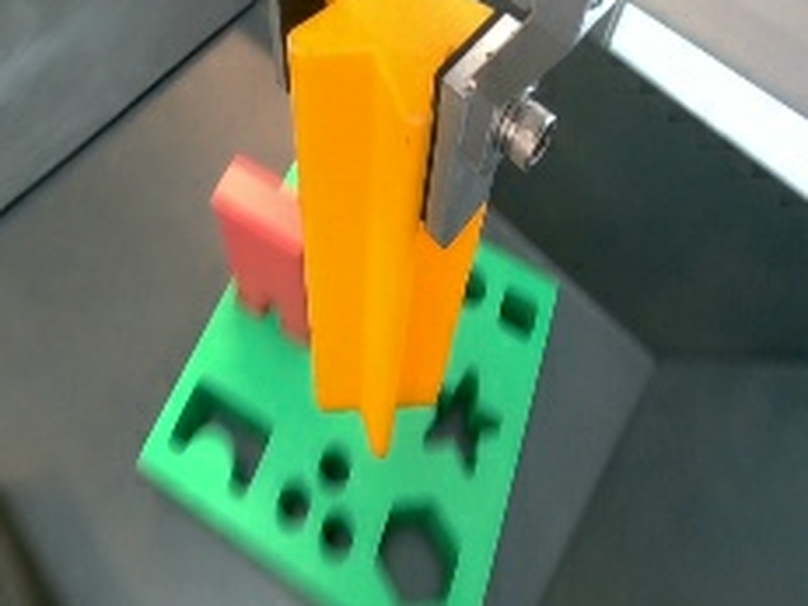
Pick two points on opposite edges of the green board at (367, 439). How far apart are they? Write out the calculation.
Actual size ≈ 23.8 cm
Edge pixels: (171, 392), (511, 475)
Size in pixels = √((511 - 171)² + (475 - 392)²) = 350 px
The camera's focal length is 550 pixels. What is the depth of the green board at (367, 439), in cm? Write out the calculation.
Distance = focal length · actual size / size in pixels = 550 · 23.8 / 350 = 37.4 cm
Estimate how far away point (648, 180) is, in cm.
41.1
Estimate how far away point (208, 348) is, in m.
0.40
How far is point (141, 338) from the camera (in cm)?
45.3
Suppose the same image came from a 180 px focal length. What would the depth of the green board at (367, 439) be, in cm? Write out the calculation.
Distance = focal length · actual size / size in pixels = 180 · 23.8 / 350 = 12.2 cm
